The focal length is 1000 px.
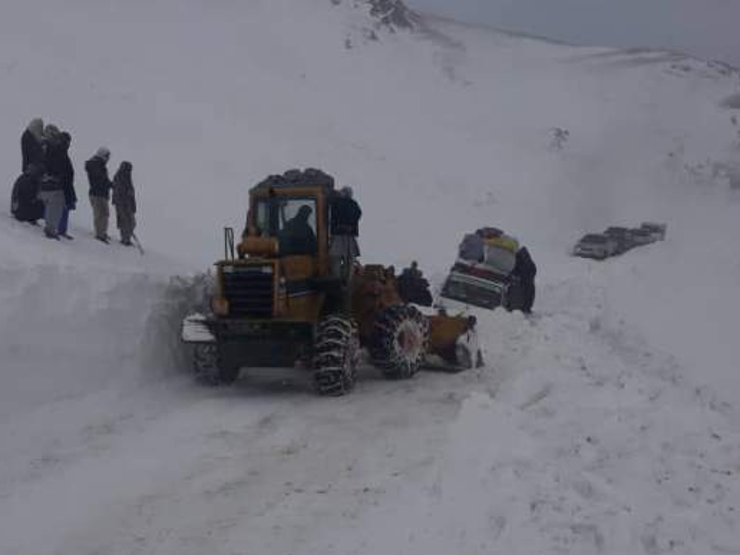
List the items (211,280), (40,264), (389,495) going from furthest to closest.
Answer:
(211,280), (40,264), (389,495)

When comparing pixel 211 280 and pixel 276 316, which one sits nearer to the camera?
pixel 276 316

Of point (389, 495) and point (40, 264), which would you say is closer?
point (389, 495)

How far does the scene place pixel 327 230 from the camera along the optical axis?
12.8 meters

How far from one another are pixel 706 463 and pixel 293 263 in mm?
6061

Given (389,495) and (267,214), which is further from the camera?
(267,214)

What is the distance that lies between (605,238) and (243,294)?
109ft

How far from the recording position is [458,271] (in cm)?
2264

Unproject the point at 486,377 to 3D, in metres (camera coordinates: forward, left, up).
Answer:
(13.19, -1.52, -1.31)

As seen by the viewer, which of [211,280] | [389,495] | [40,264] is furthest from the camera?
[211,280]

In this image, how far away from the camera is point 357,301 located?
13127 millimetres

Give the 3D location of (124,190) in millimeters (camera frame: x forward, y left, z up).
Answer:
(16415, 4116, 1465)

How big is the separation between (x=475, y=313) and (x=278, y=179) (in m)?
8.24

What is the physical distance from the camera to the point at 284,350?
38.5 feet

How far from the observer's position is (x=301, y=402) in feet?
37.7

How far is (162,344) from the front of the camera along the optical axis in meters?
12.8

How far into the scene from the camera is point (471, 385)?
12603 millimetres

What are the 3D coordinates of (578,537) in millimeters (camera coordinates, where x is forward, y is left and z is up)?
(6025, -1228, -1533)

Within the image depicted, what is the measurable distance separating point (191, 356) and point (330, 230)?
8.30ft

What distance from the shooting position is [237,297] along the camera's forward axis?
11733 mm

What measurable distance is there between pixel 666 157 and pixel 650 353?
2267 inches

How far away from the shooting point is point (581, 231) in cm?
5012

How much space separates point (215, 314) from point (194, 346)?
3.71ft
